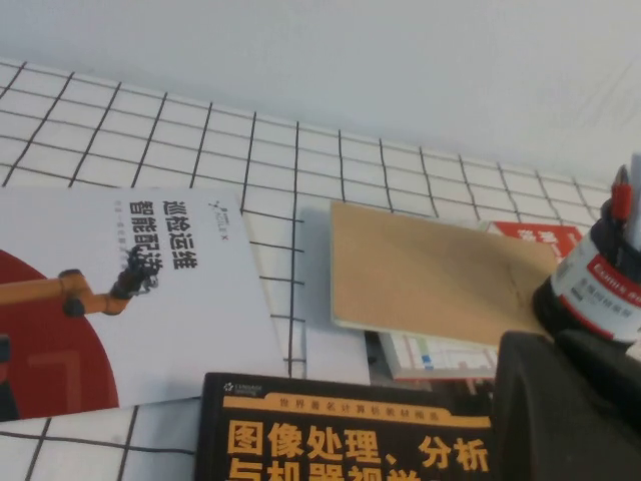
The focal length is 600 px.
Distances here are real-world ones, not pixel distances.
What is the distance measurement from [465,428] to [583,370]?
0.303 meters

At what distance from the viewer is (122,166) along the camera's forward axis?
1.842ft

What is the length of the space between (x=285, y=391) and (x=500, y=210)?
0.367m

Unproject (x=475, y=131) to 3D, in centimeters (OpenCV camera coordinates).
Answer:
(17.9, -13.0, 68.0)

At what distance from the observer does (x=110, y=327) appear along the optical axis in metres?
0.422

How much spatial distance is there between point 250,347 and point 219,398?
0.073 m

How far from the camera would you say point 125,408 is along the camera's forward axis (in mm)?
381

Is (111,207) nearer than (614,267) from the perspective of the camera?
No

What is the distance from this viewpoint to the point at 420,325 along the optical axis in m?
0.448

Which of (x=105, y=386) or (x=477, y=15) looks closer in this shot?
(x=105, y=386)

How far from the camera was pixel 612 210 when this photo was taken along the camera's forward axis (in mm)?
424

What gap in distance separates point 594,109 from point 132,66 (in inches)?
19.55

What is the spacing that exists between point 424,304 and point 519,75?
30.7 centimetres

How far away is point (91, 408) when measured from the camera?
0.375 metres

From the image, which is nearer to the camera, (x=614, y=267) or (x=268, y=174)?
(x=614, y=267)

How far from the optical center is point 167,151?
1.947 ft

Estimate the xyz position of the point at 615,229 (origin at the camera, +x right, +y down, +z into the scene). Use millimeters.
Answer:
(205, -12, 418)

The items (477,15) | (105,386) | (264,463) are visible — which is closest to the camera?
(264,463)

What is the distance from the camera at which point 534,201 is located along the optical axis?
26.39 inches

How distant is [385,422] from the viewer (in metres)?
0.371

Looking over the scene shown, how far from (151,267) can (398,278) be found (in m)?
0.193

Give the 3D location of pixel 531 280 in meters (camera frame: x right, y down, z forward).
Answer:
(0.182, 0.027, 0.514)

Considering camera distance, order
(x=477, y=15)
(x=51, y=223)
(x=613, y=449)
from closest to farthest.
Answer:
(x=613, y=449) < (x=51, y=223) < (x=477, y=15)
